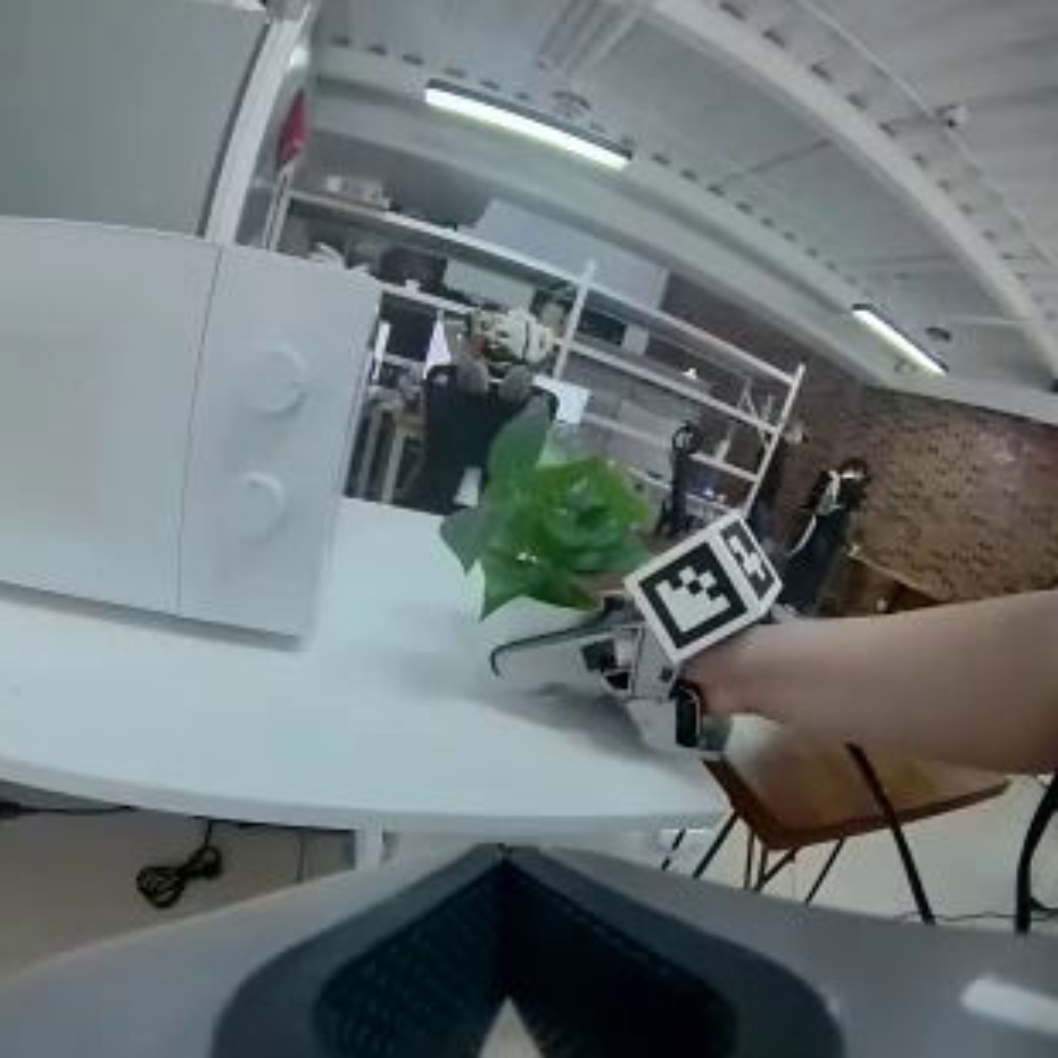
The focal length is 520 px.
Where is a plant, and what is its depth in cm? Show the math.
Location: (558, 520)
Edges: (482, 611), (598, 459)
Apparent size = sqrt((598 - 482)**2 + (611 - 459)**2) = 191 px
Actual size ~ 13.2 cm
Depth = focal length * actual size / apparent size = 520 * 13.2 / 191 = 35.9 cm
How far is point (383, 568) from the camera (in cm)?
55.4
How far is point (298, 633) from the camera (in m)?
0.350
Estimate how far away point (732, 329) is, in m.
4.204
